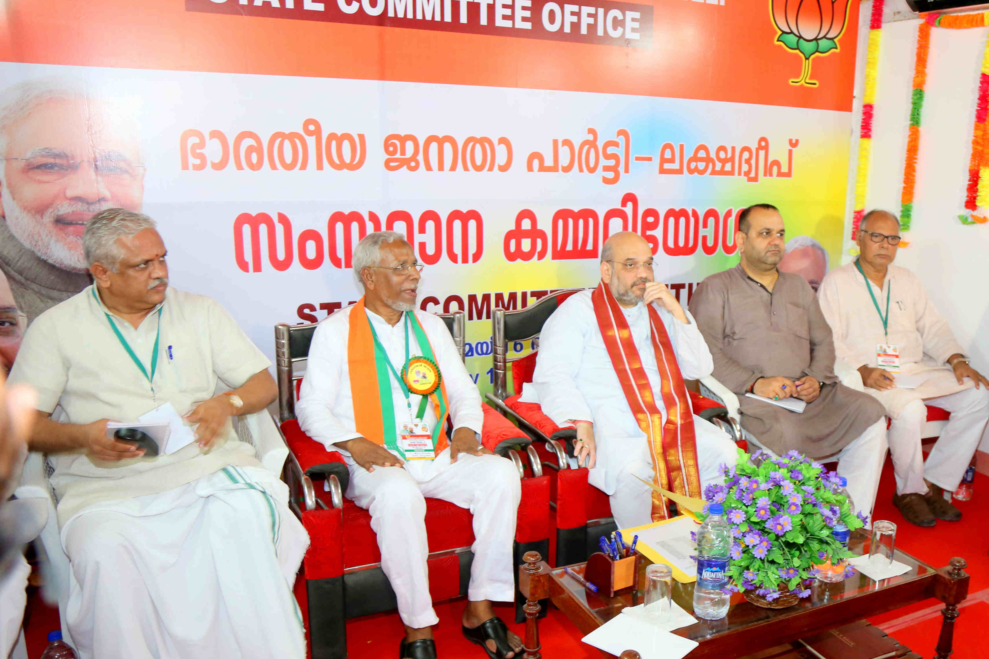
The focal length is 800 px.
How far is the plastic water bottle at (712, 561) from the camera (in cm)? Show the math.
Edges: (713, 502), (712, 620)
Real size ≈ 36.7 cm
Apparent size = √((713 - 712)² + (620 - 502)²) = 118 px
Distance = focal length · real size / apparent size = 800 · 36.7 / 118 = 248.8 cm
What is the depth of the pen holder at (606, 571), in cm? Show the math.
Edges: (584, 574), (635, 574)
Real size ≈ 16.8 cm
Apparent size = 635 - 584 = 51 px
Distance = focal length · real size / apparent size = 800 · 16.8 / 51 = 263.5 cm
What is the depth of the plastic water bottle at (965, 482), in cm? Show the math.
Edges: (974, 464), (953, 500)
Real size ≈ 24.9 cm
Apparent size = √((974 - 953)² + (500 - 464)²) = 42 px
Distance = focal length · real size / apparent size = 800 · 24.9 / 42 = 474.3 cm
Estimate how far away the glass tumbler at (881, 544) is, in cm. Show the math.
Edges: (894, 522), (888, 562)
Real size ≈ 14.5 cm
Apparent size = √((894 - 888)² + (562 - 522)²) = 40 px
Distance = focal length · real size / apparent size = 800 · 14.5 / 40 = 290.0 cm
